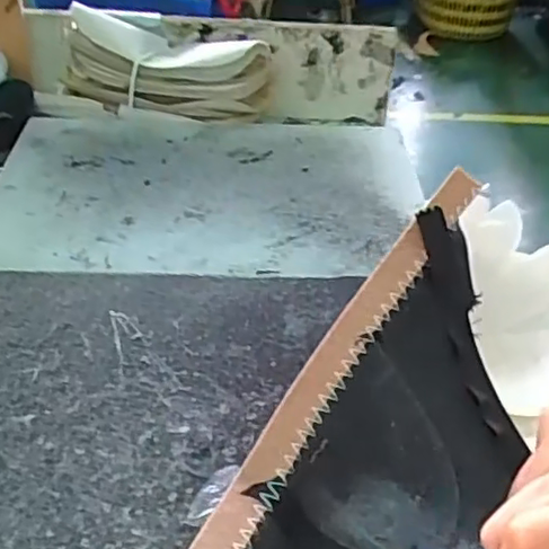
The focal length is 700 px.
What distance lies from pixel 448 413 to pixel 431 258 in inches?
2.66

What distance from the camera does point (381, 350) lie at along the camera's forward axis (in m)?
0.297

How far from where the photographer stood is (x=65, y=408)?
0.324 metres

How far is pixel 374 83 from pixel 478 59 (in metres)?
2.337

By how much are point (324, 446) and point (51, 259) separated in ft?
0.712

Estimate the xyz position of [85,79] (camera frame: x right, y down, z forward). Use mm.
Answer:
(-149, -153, 550)

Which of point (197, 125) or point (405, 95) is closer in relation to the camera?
point (197, 125)

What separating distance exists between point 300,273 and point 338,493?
0.160m

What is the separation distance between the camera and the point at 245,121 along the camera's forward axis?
0.563 metres

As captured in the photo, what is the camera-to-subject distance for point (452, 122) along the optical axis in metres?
2.161

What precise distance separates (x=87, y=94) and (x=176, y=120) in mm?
76

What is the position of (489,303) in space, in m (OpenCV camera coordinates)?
(0.253, 0.034, 0.827)

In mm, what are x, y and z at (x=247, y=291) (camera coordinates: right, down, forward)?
(-15, 10, 394)

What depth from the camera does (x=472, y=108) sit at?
2330 mm

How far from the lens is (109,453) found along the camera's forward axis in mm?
305

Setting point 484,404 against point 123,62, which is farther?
point 123,62

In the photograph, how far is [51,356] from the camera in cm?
34.8

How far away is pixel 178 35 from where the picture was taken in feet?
1.890

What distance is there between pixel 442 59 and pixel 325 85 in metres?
2.275

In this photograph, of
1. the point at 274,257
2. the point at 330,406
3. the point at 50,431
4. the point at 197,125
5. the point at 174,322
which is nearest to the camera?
the point at 330,406

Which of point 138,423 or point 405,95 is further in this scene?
point 405,95

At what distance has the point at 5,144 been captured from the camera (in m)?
0.520

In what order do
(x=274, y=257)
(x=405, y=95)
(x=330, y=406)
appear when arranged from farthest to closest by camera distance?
(x=405, y=95)
(x=274, y=257)
(x=330, y=406)
